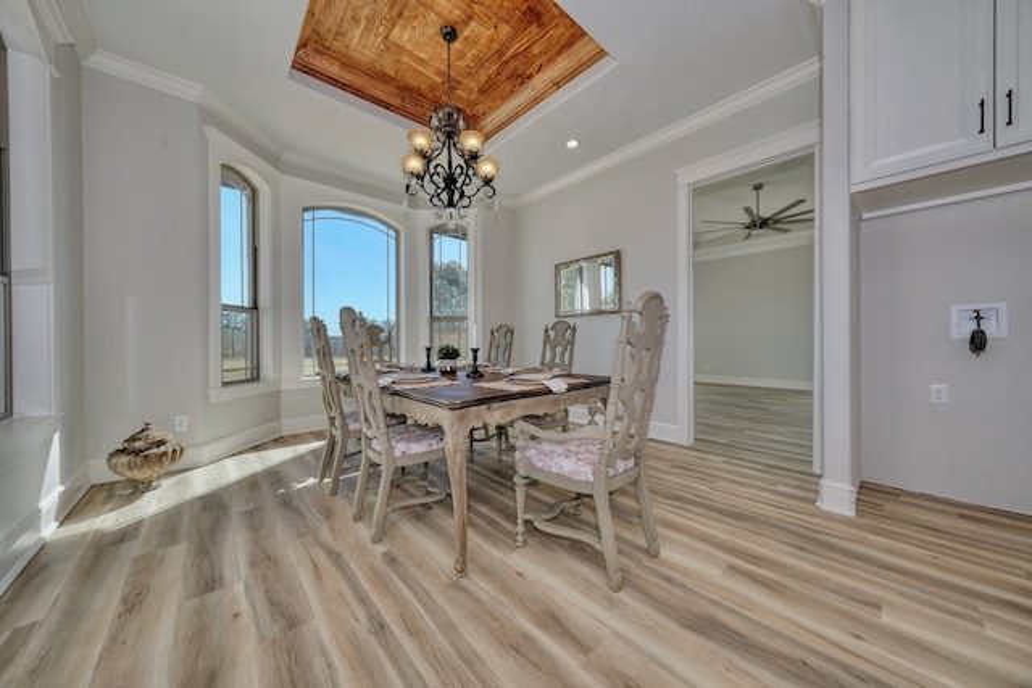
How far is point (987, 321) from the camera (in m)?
2.123
